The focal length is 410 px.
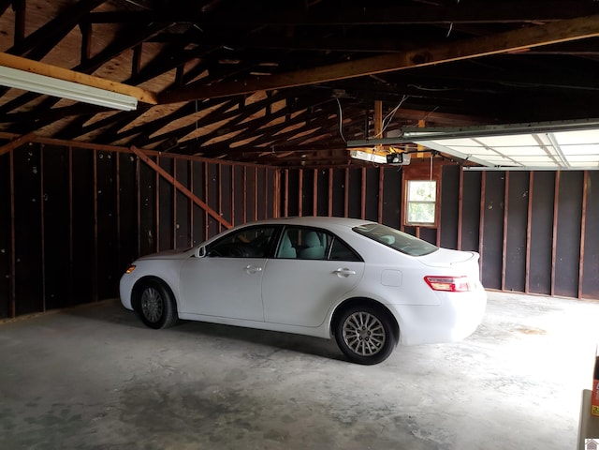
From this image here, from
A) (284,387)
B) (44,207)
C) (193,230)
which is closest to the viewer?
(284,387)

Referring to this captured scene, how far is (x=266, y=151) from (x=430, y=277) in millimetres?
4485

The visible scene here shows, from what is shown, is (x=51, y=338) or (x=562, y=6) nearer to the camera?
(x=562, y=6)

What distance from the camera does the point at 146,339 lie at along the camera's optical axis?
15.6 ft

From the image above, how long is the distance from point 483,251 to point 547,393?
5291 millimetres

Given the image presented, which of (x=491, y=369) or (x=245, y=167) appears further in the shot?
(x=245, y=167)

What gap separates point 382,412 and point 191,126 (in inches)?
205

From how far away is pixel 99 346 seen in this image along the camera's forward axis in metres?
4.55

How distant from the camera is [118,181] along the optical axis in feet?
22.3

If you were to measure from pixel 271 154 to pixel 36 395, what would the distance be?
260 inches

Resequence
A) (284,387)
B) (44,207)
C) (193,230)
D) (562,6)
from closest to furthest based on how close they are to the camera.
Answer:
(562,6)
(284,387)
(44,207)
(193,230)

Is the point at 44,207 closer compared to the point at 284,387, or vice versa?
the point at 284,387

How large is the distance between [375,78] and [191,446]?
3.83 metres

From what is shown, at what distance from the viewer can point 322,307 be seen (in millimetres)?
4117

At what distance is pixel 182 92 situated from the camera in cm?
412

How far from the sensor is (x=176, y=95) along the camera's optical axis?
13.6ft

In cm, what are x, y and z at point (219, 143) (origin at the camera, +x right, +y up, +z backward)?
(-151, 153, -783)

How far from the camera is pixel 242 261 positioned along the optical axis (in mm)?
4543

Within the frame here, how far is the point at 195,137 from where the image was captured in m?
7.46

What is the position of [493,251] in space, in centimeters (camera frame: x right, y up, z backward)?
(392, -54, -834)

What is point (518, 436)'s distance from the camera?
2822 mm

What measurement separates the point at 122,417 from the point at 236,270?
1.86m

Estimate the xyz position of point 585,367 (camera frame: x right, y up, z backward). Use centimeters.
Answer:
(283, -141, -410)
